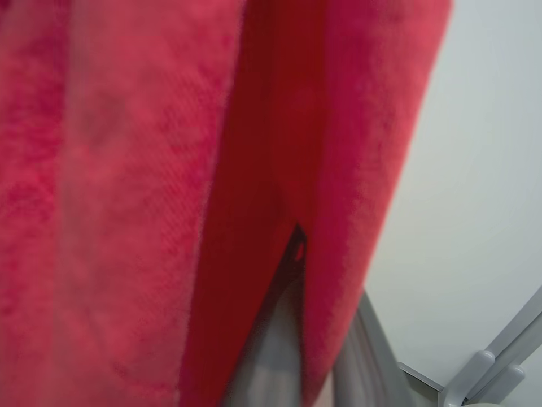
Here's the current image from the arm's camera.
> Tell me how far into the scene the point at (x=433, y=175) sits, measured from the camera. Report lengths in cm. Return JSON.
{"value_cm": 54.5}
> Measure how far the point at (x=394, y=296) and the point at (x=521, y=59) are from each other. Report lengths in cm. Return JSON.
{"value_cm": 54.1}
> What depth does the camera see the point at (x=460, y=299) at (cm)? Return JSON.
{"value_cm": 55.9}
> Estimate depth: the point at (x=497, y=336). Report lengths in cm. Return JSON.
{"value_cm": 53.2}
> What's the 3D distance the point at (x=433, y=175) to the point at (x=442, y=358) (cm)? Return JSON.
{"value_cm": 45.7}
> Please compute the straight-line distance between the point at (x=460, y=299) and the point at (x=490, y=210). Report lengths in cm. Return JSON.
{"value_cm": 21.3}
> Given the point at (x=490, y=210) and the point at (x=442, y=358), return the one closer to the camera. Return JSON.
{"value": "point at (x=490, y=210)"}
